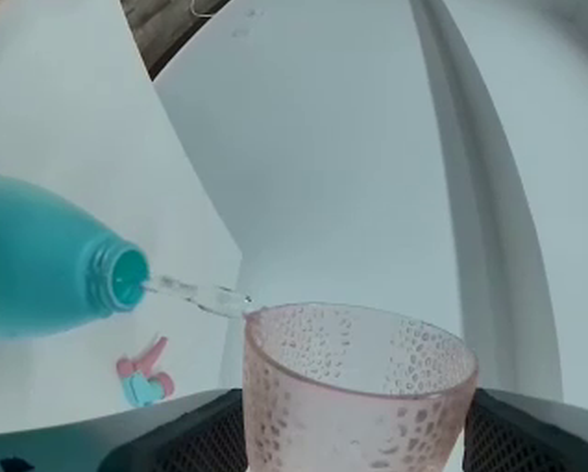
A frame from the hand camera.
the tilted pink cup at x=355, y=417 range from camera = 5.2 centimetres
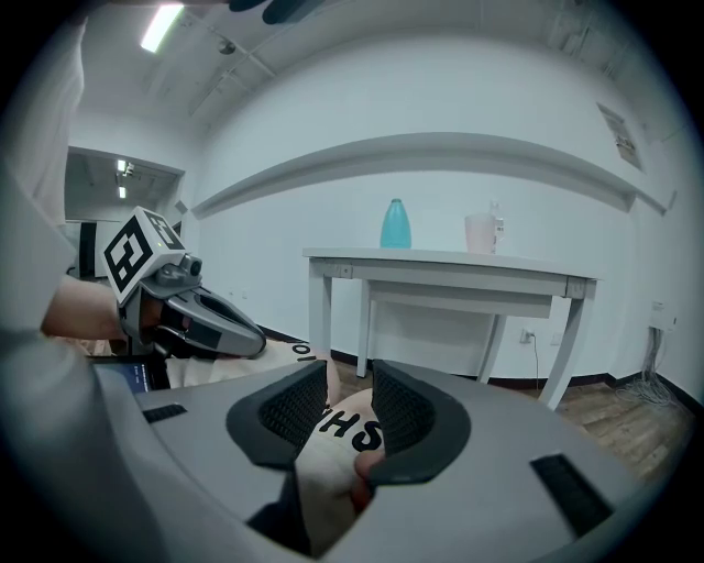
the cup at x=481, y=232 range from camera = 32.3 centimetres
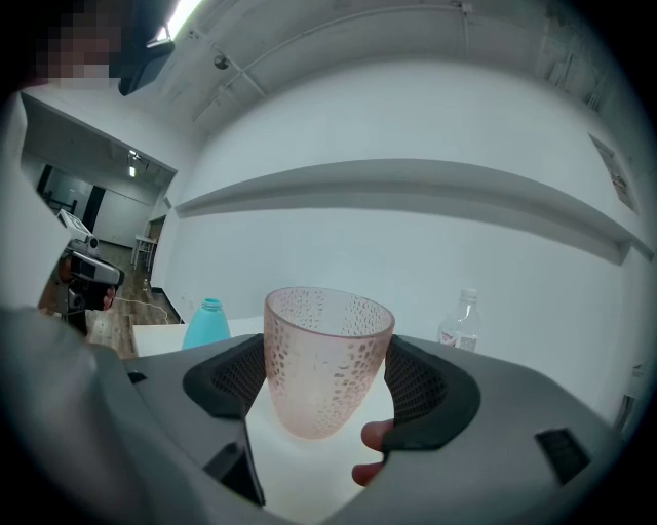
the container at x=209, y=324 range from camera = 15.8 centimetres
